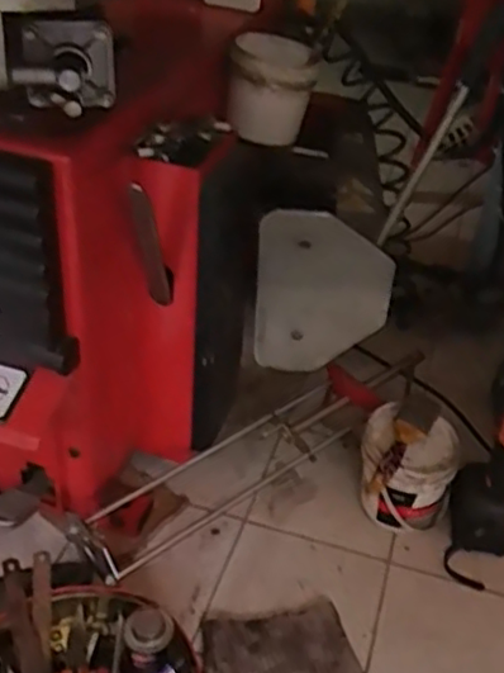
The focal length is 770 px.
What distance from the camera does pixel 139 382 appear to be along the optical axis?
97.2 centimetres

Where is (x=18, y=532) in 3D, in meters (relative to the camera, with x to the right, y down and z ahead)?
(-0.280, 0.236, 0.959)

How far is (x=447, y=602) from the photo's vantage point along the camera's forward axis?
37.24 inches

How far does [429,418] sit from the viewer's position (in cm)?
103.3

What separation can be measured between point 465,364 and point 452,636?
57.0cm

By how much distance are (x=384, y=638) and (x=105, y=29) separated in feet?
2.353

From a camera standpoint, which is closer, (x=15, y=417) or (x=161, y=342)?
(x=15, y=417)

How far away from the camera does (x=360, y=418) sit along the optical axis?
3.586 feet

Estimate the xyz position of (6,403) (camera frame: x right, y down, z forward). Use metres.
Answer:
(-0.266, 0.073, 0.863)

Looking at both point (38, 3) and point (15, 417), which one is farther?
point (15, 417)

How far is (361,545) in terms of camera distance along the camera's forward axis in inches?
40.87

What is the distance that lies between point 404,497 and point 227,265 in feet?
1.272

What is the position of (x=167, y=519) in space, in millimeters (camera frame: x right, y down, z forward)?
(-110, 239, 1034)

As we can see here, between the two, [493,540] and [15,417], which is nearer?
[15,417]

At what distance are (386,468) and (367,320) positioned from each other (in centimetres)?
18.5

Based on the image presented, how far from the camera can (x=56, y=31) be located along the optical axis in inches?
26.38

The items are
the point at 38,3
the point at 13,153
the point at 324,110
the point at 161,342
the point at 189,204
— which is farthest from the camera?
the point at 324,110

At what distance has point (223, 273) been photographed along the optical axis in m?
0.899

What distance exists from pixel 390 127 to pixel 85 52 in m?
0.687

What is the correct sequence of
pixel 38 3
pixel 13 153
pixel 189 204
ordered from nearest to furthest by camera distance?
1. pixel 38 3
2. pixel 13 153
3. pixel 189 204

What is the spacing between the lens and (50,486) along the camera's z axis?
1.001 meters

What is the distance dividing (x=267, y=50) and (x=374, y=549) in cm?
70.0

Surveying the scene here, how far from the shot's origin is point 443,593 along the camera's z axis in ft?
3.150
